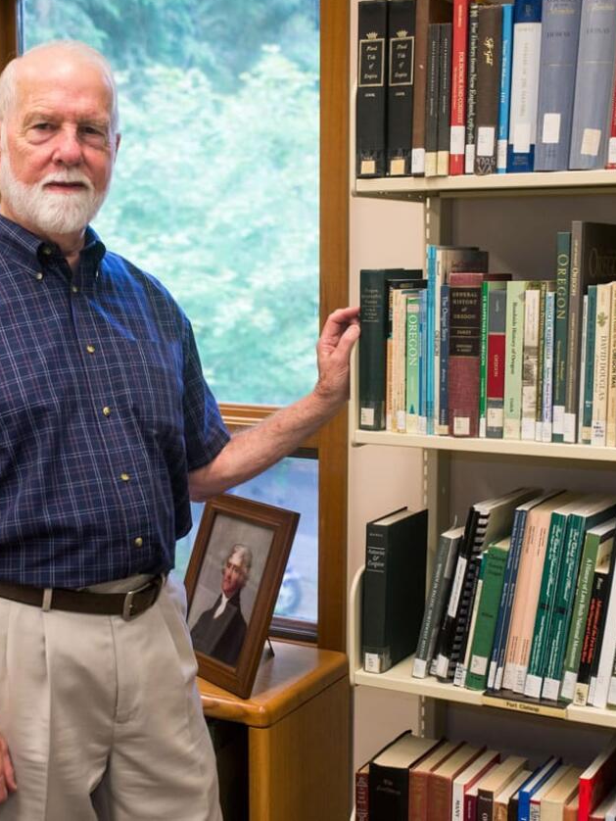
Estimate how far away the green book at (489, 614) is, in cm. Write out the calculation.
Edge pixels: (499, 541), (473, 689)
Physical size ≈ 22.8 cm
Size in pixels = √((499 - 473)² + (689 - 541)²) = 150 px
Focal length ≈ 1130 px
Depth = focal length · physical size / size in pixels = 1130 · 22.8 / 150 = 171.8 cm
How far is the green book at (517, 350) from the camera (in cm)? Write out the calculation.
Edge pixels: (518, 280), (509, 439)
Physical size ≈ 23.2 cm
Size in pixels = √((518 - 509)² + (439 - 280)²) = 159 px
Depth = focal length · physical size / size in pixels = 1130 · 23.2 / 159 = 164.9 cm
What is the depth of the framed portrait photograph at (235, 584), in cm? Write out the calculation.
Edge pixels: (257, 501), (209, 683)
Physical size ≈ 34.9 cm
Size in pixels = √((257 - 209)² + (683 - 501)²) = 188 px
Depth = focal length · physical size / size in pixels = 1130 · 34.9 / 188 = 209.8 cm
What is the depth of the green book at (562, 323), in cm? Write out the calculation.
Edge pixels: (566, 231), (556, 442)
Physical size ≈ 30.2 cm
Size in pixels = √((566 - 556)² + (442 - 231)²) = 211 px
Depth = focal length · physical size / size in pixels = 1130 · 30.2 / 211 = 161.7 cm
